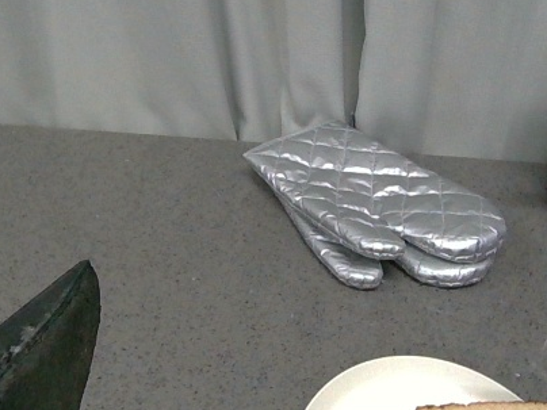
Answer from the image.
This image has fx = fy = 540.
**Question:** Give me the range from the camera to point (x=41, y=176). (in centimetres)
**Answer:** 62.3

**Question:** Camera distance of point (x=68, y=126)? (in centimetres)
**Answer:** 71.7

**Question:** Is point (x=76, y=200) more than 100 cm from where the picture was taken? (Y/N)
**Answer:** N

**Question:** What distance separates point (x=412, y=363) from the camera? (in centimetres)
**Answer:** 41.8

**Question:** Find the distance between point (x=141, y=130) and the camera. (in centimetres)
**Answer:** 70.9

